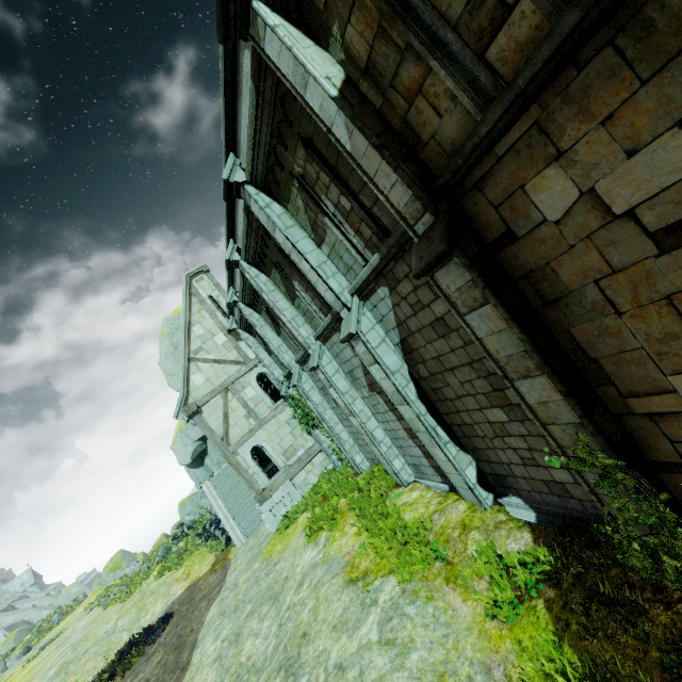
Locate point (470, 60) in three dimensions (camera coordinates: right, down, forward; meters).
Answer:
(1.35, -2.94, 3.56)

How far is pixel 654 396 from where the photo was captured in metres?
3.94

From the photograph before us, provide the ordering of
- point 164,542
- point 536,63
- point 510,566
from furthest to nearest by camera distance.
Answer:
point 164,542 → point 510,566 → point 536,63

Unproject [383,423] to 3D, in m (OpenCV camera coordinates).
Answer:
(1.33, 2.62, 10.81)

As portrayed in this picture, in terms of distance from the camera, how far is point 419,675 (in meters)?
5.36

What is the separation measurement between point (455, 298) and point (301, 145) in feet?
13.4

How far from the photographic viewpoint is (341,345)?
33.4 ft

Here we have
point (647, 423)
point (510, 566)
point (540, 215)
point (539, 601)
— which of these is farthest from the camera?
point (510, 566)

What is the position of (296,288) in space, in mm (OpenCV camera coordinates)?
(-1332, -1589, 10273)

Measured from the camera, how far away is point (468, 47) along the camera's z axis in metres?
3.52

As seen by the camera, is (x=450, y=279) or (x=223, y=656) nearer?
(x=450, y=279)

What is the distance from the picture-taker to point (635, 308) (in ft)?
11.9

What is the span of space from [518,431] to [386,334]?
3265mm

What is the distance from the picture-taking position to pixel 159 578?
2311 centimetres

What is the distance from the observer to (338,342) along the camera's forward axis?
1024cm

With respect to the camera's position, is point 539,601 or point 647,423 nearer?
point 647,423

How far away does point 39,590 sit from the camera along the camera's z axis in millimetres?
67875

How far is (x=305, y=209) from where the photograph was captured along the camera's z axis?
24.3 ft

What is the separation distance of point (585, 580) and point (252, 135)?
31.0 feet

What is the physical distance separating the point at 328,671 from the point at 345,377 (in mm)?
6960

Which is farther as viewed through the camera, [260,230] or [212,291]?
[212,291]

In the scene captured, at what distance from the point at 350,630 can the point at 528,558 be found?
12.8ft

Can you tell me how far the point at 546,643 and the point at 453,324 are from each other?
15.3 ft
